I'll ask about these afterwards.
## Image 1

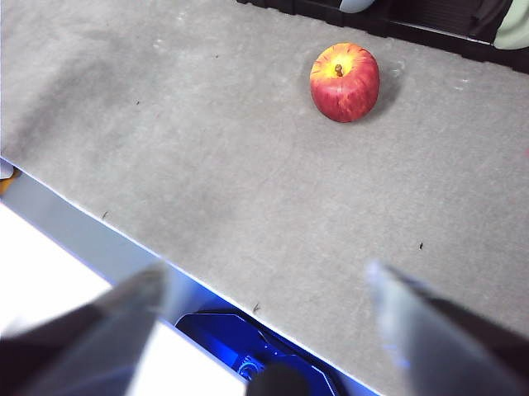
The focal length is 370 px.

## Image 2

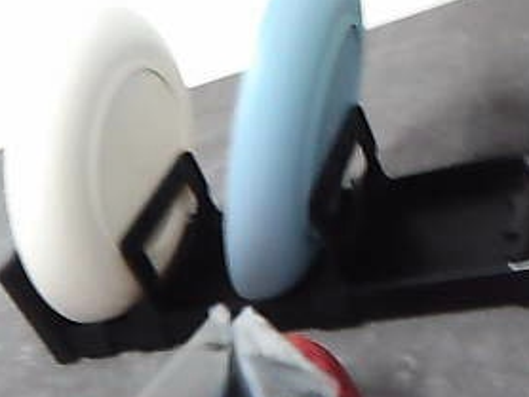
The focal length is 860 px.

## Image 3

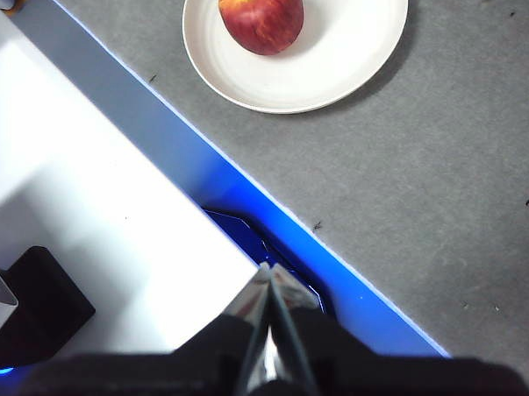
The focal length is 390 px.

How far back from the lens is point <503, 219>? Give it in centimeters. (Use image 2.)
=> 47.8 cm.
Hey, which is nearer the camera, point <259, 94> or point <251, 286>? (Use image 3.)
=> Point <251, 286>.
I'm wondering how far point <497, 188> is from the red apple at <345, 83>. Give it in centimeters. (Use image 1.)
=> 17.0 cm.
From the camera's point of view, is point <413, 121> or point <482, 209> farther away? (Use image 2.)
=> Point <413, 121>.
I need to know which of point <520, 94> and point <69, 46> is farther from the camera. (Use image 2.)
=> Point <520, 94>.
